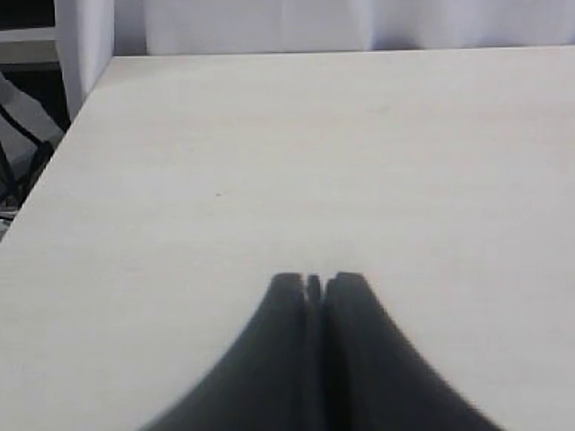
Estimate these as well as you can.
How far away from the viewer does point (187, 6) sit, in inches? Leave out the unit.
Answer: 28.4
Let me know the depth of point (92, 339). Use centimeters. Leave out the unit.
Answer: 43.7
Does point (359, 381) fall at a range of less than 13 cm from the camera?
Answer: Yep.
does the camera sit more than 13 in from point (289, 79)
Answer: Yep.
